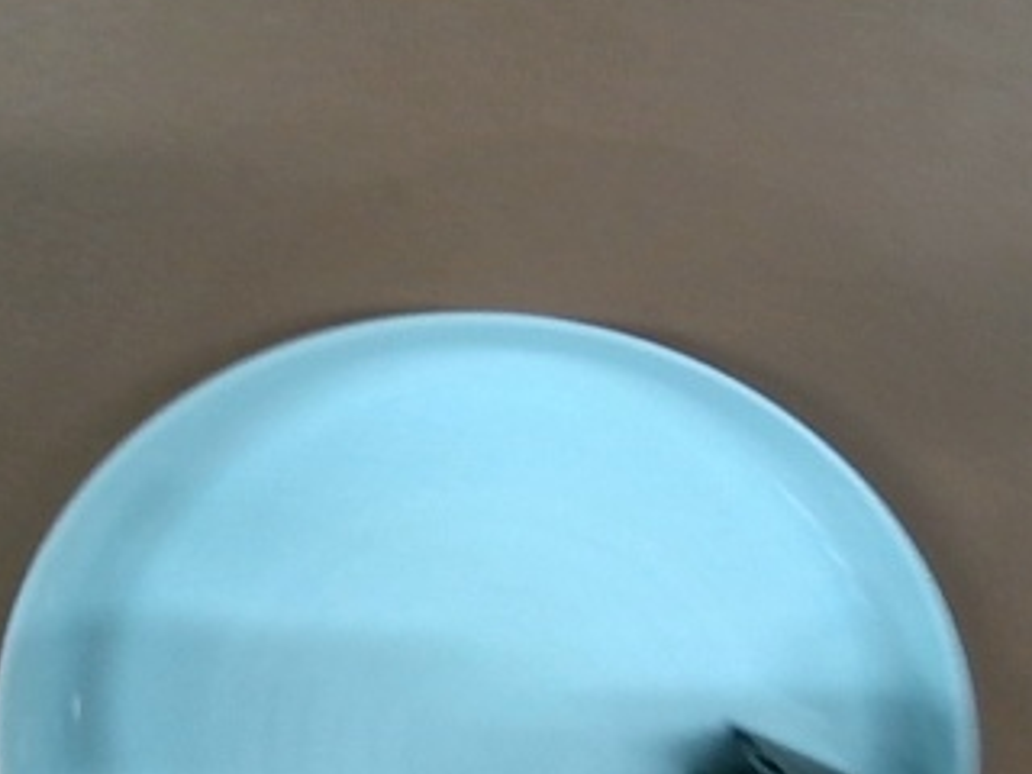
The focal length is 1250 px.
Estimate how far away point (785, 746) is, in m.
0.248
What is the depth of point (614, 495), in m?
0.234
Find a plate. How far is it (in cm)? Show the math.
Position in the image: (414, 607)
Edge pixels: (14, 611), (975, 726)
Span in pixels = √((975 - 14)² + (726 - 611)²) = 968 px
True span ≈ 17.7 cm
Distance = focal length × true span / span in pixels = 1250 × 17.7 / 968 = 22.9 cm
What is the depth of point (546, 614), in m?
0.242
